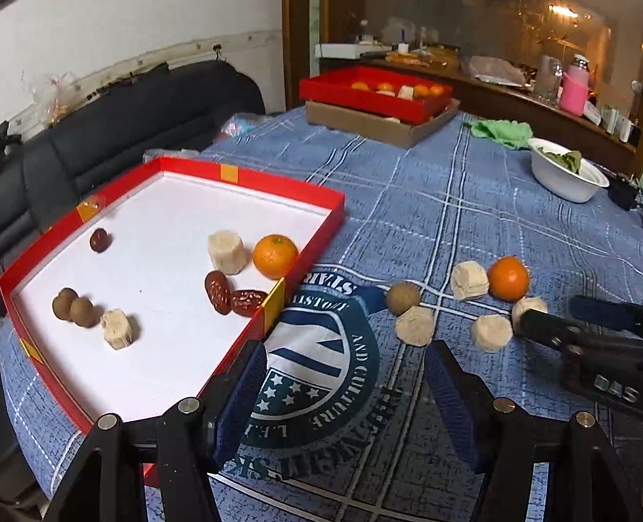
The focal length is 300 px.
### What is the depth value of point (206,275)? Answer in centimetres. Leave out the unit.
21.8

### Which has more distance from the camera: point (329,32) or point (347,376)?
point (329,32)

### Which is further into the scene, point (506,155) or the round printed emblem?
point (506,155)

### Can the camera see the pale chunk right now?
yes

### Give a pixel on a brown fruit, and its distance along the optical axis in centimetres.
(402,299), 18.5 cm

